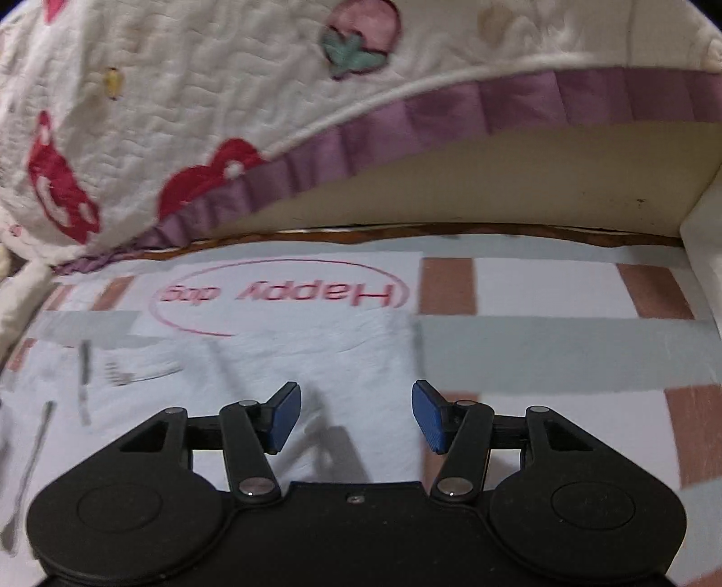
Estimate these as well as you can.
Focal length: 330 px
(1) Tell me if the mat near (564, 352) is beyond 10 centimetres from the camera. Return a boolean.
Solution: true
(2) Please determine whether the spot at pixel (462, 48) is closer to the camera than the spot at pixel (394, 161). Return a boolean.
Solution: true
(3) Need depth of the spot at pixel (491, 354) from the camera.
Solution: 20.6 centimetres
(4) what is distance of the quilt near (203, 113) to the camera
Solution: 26.0 centimetres
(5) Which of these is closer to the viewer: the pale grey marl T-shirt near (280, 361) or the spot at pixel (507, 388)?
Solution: the spot at pixel (507, 388)
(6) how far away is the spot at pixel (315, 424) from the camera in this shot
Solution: 19.8 centimetres
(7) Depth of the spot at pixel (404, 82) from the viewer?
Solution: 21.2 centimetres
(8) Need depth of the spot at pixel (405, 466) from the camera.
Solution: 16.9 centimetres
